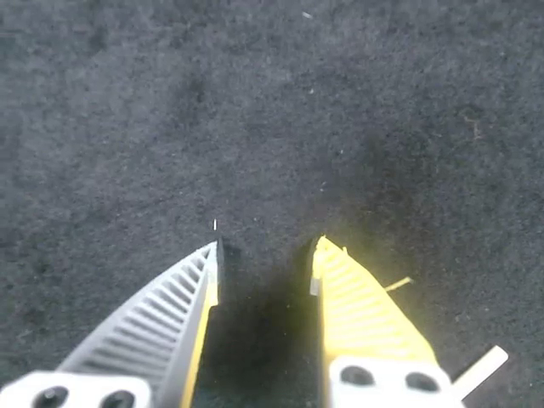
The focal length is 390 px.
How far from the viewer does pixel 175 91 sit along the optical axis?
110 mm

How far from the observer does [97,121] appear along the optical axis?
0.11 m

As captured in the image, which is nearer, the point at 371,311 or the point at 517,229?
the point at 371,311

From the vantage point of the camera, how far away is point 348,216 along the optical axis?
4.96 inches

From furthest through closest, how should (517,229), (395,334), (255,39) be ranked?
(517,229) → (255,39) → (395,334)

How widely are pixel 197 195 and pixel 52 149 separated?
0.140ft

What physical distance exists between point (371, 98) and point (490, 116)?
4.0cm

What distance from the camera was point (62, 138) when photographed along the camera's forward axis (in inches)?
4.33

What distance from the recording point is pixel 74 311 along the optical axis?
12.3cm

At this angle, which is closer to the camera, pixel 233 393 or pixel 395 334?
pixel 395 334

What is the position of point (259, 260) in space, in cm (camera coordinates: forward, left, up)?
(12.6, 0.1, -2.0)

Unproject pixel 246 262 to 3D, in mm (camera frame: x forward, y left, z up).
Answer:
(126, 5, -21)

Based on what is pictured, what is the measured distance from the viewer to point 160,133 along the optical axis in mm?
113

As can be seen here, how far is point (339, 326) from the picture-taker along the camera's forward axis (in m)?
0.09

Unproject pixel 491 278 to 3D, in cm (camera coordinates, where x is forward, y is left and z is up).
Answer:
(13.8, -8.1, -2.9)

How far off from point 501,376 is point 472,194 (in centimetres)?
7.7

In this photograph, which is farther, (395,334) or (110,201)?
(110,201)

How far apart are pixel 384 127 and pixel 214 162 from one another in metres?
0.05

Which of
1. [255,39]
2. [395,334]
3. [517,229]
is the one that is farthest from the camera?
[517,229]

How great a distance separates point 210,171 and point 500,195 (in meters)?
0.10

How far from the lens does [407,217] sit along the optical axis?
128mm

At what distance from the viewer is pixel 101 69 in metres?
0.11

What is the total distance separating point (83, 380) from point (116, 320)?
0.067 ft
